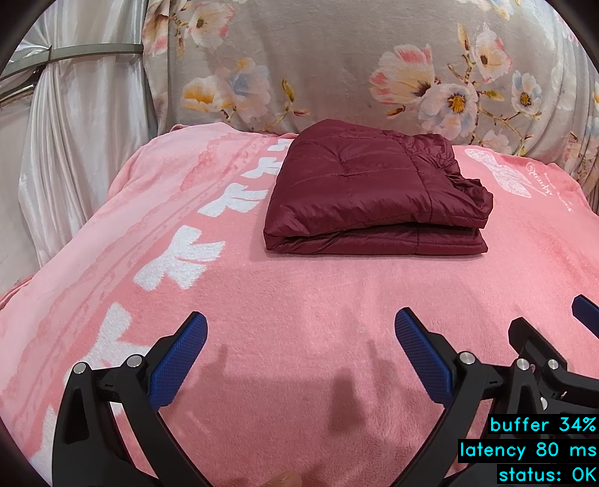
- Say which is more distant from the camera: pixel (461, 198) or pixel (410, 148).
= pixel (410, 148)
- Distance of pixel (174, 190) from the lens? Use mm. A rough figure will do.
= 420
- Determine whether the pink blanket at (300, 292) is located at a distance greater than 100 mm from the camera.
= Yes
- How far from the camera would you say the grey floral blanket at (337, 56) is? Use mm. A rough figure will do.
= 420
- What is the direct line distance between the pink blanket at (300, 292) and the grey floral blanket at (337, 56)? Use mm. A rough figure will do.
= 554
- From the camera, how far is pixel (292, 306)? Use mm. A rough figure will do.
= 179
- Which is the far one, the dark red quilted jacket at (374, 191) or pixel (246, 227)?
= pixel (246, 227)
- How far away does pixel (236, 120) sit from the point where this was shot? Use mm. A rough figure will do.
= 625
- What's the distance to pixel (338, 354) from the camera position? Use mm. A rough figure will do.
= 141
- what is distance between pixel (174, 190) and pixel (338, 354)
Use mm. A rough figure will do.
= 441
